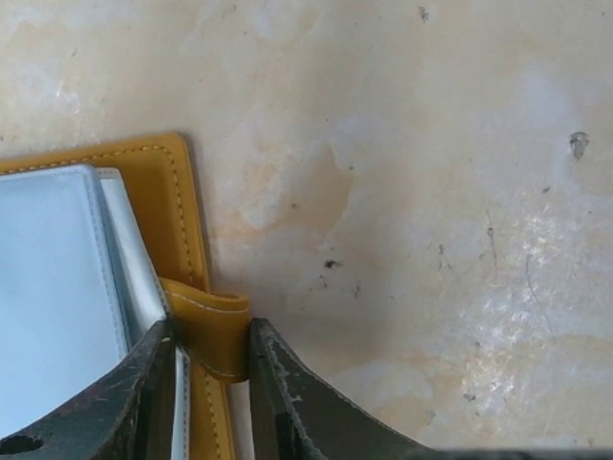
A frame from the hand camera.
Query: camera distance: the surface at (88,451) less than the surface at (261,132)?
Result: Yes.
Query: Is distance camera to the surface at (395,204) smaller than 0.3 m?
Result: Yes.
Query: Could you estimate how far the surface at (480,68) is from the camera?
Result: Close to 0.134 m.
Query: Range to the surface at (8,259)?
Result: About 0.143 m.
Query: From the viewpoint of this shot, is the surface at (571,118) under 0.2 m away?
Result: Yes.
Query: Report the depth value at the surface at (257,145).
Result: The depth is 0.144 m.
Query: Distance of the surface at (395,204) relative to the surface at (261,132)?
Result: My estimate is 0.037 m.
